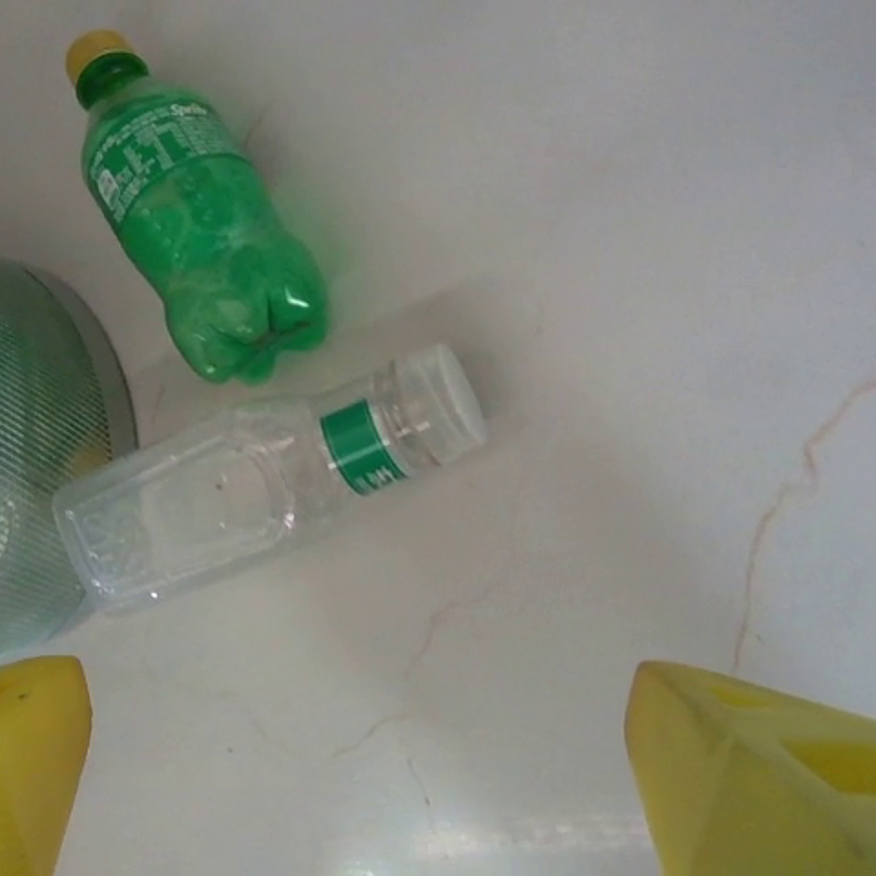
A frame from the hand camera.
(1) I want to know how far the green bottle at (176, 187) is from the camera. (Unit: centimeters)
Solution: 25.7 cm
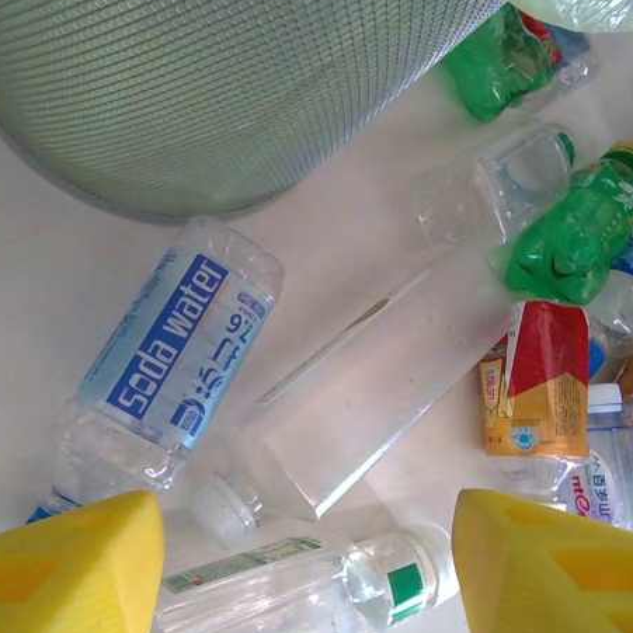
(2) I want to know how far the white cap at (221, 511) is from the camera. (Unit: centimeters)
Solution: 24.4 cm
